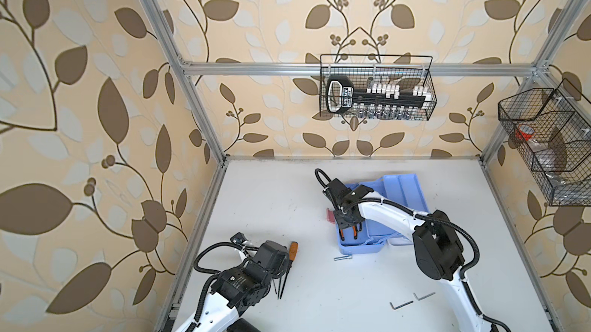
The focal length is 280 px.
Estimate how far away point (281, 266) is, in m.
0.63
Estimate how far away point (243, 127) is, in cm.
114.3
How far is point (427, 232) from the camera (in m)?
0.57
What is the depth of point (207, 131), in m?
1.14
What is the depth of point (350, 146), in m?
1.22
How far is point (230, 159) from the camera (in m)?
1.25
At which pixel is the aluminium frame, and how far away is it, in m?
(221, 150), 1.230 m
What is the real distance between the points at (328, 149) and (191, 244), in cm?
66.0
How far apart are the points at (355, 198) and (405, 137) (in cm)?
57.7
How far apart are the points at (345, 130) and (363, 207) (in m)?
0.53
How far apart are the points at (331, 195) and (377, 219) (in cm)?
17.4
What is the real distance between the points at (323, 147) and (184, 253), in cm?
67.9
